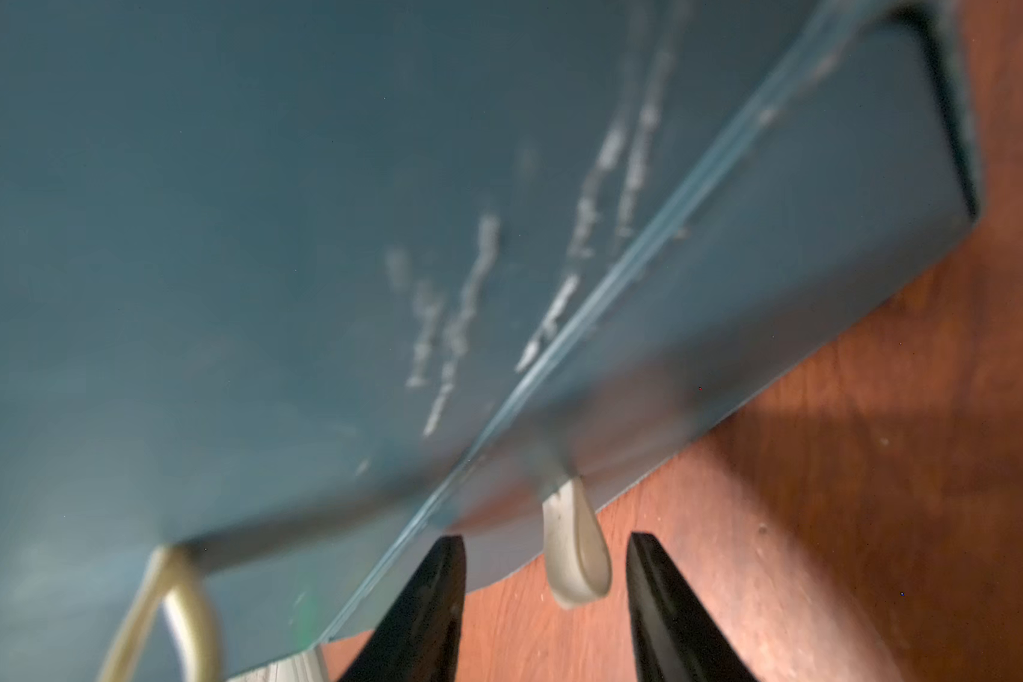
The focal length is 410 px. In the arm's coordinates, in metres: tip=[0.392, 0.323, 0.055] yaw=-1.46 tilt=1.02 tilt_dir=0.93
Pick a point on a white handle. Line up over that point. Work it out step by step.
White handle: at (578, 557)
Spot straight below the gripper: (556, 563)
Error right in the picture ~ 0.007 m
Error up in the picture ~ 0.002 m
Picture right, in the arm's axes = (cos(yaw), sin(yaw)) = (cos(-1.46), sin(-1.46)) = (0.111, -0.994)
Picture up, in the arm's axes = (-sin(yaw), cos(yaw)) = (0.994, 0.111)
Move = error right * picture right + error up * picture up = 0.007 * (0.111, -0.994) + 0.002 * (0.994, 0.111) = (0.003, -0.007) m
Goal = tip + move = (0.392, 0.323) + (0.003, -0.007) = (0.395, 0.316) m
Distance to move = sqrt(0.003**2 + (-0.007)**2) = 0.008 m
Lined up before the move (within 0.02 m)? 0.008 < 0.02, so yes
